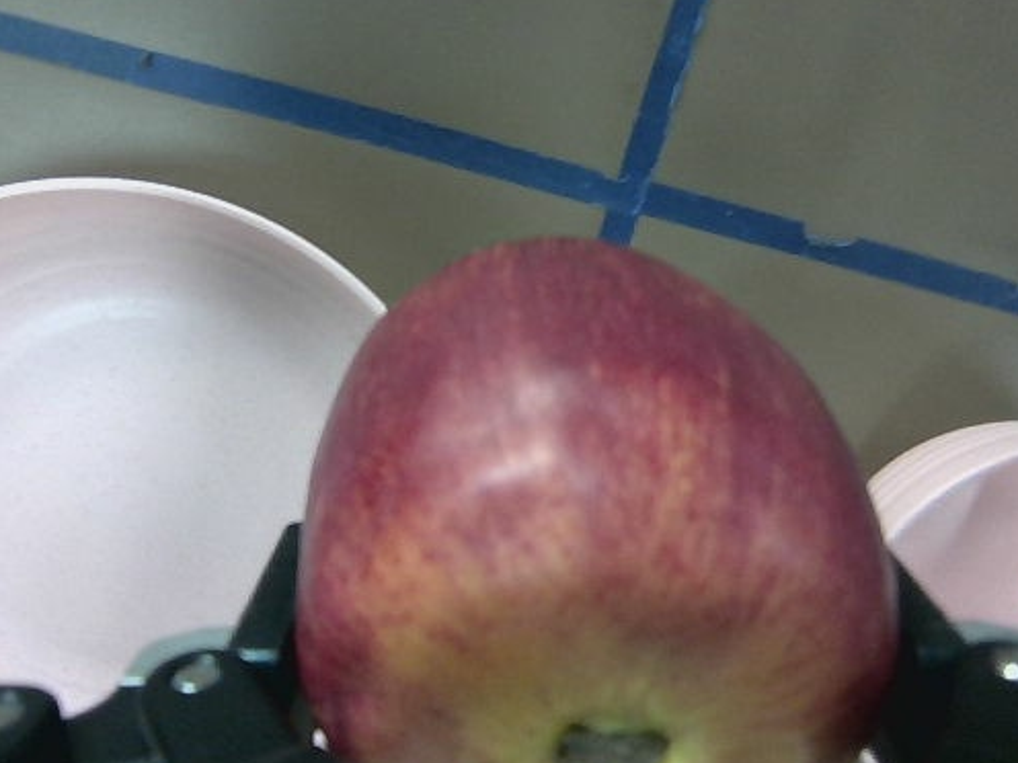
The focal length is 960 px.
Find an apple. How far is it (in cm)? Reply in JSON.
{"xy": [598, 597], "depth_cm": 9.1}
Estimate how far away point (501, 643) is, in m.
0.09
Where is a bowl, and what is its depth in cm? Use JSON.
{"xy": [87, 372], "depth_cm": 27.6}
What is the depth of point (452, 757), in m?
0.10
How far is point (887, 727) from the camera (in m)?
0.12
